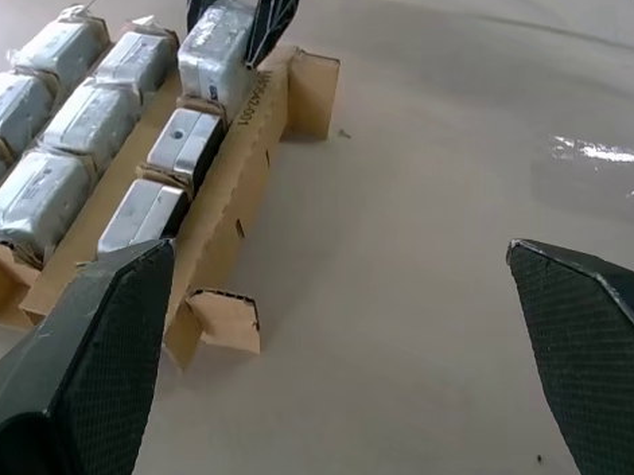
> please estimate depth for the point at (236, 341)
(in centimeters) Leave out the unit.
21.5
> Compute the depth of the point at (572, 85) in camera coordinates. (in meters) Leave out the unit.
0.332
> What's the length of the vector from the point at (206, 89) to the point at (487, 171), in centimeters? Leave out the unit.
15.3
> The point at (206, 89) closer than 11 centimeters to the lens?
No
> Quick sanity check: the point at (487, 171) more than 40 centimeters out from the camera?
No
